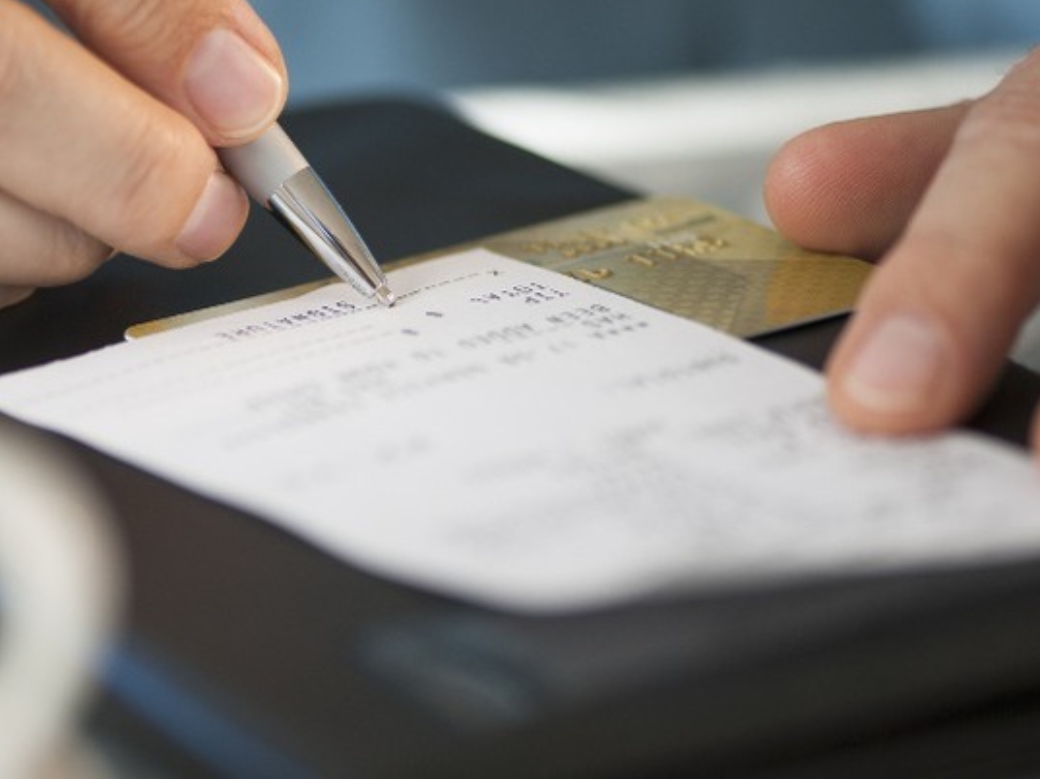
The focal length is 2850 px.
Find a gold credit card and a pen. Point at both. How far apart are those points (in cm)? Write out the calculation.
Gold credit card: at (661, 268), depth ~ 37.8 cm
Pen: at (306, 208), depth ~ 38.1 cm
Difference across the image ~ 4.8 cm
Depth difference = 38.1 - 37.8 = 0.3 cm
Straight-line distance = sqrt(difference across the image**2 + depth difference**2) = sqrt(4.8**2 + 0.3**2) = 4.8 cm
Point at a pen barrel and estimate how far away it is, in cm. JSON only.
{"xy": [264, 163], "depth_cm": 38.4}
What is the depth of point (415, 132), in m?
0.458
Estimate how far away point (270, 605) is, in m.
0.289
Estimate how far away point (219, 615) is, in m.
0.288
